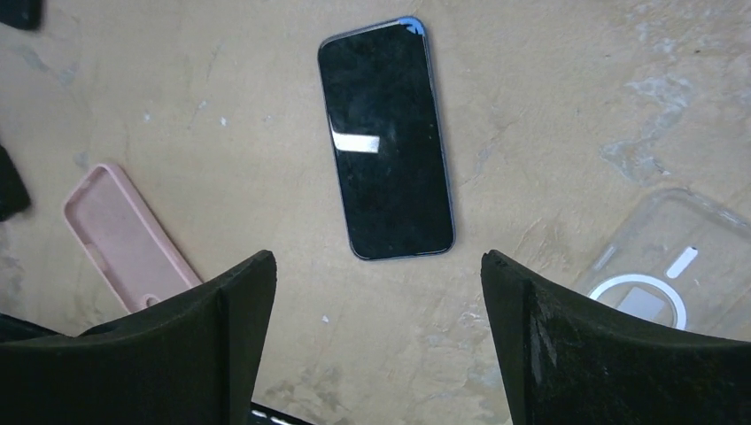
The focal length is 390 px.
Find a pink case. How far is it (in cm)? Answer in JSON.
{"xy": [147, 274], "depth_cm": 33.1}
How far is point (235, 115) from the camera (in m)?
0.278
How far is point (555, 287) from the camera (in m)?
0.104
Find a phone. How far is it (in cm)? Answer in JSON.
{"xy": [374, 59], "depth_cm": 23.5}
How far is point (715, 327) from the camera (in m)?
0.219
